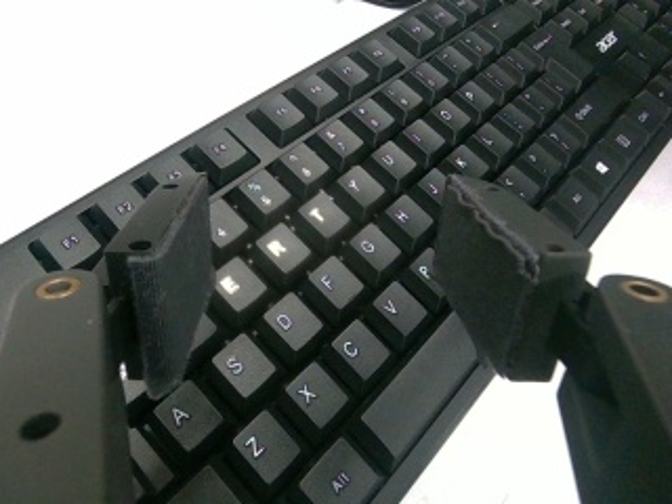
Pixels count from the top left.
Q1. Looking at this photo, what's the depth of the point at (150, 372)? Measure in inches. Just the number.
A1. 3.1

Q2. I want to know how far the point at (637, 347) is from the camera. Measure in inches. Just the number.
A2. 2.6

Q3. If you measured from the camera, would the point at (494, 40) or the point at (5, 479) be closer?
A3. point at (5, 479)

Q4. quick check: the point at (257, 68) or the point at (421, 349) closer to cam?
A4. point at (421, 349)

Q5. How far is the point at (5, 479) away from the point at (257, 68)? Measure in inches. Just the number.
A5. 7.7

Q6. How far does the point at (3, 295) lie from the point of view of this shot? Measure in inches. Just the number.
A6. 4.6

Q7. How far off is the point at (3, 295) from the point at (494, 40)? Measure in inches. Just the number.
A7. 8.8

